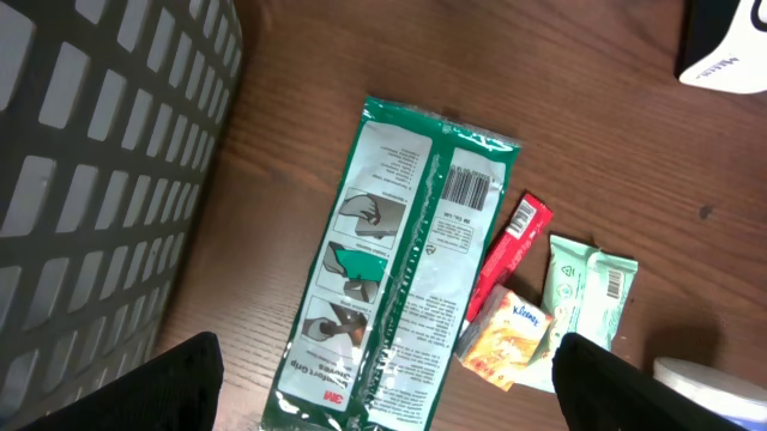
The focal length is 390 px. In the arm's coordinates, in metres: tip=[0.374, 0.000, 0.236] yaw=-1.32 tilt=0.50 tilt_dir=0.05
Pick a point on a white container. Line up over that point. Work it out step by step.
White container: pixel (720, 393)
Spot straight below the gripper: (355, 265)
Offset right in the picture ≈ 0.293 m
Offset up in the picture ≈ -0.100 m
Picture right, in the arm's axes = (cos(yaw), sin(yaw)) = (cos(-1.32), sin(-1.32)) = (0.248, -0.969)
Picture up, in the arm's axes = (-sin(yaw), cos(yaw)) = (0.969, 0.248)
Move = offset right × picture right + offset up × picture up = 0.293 × (0.248, -0.969) + (-0.100) × (0.969, 0.248) = (-0.024, -0.309) m
New position = tip + move = (0.374, 0.000) + (-0.024, -0.309) = (0.350, -0.309) m
Length of the move = √((-0.024)² + (-0.309)²) = 0.310 m
Lined up already (within 0.02 m)? 0.310 ≥ 0.02, so no
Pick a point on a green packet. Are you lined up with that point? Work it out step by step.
Green packet: pixel (361, 375)
Spot straight below the gripper: (355, 265)
Offset right in the picture ≈ 0.007 m
Offset up in the picture ≈ -0.091 m
Picture right, in the arm's axes = (cos(yaw), sin(yaw)) = (cos(-1.32), sin(-1.32)) = (0.248, -0.969)
Picture up, in the arm's axes = (-sin(yaw), cos(yaw)) = (0.969, 0.248)
Move = offset right × picture right + offset up × picture up = 0.007 × (0.248, -0.969) + (-0.091) × (0.969, 0.248) = (-0.086, -0.029) m
New position = tip + move = (0.374, 0.000) + (-0.086, -0.029) = (0.288, -0.029) m
Length of the move = √((-0.086)² + (-0.029)²) = 0.091 m
Lined up (within 0.02 m)? 0.091 ≥ 0.02, so no
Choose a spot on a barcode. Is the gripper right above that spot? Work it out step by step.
Barcode: pixel (467, 186)
Spot straight below the gripper: (355, 265)
Offset right in the picture ≈ 0.094 m
Offset up in the picture ≈ 0.067 m
Picture right, in the arm's axes = (cos(yaw), sin(yaw)) = (cos(-1.32), sin(-1.32)) = (0.248, -0.969)
Picture up, in the arm's axes = (-sin(yaw), cos(yaw)) = (0.969, 0.248)
Move = offset right × picture right + offset up × picture up = 0.094 × (0.248, -0.969) + 0.067 × (0.969, 0.248) = (0.088, -0.074) m
New position = tip + move = (0.374, 0.000) + (0.088, -0.074) = (0.462, -0.074) m
Length of the move = √(0.088² + (-0.074)²) = 0.115 m
Lined up (within 0.02 m)? 0.115 ≥ 0.02, so no
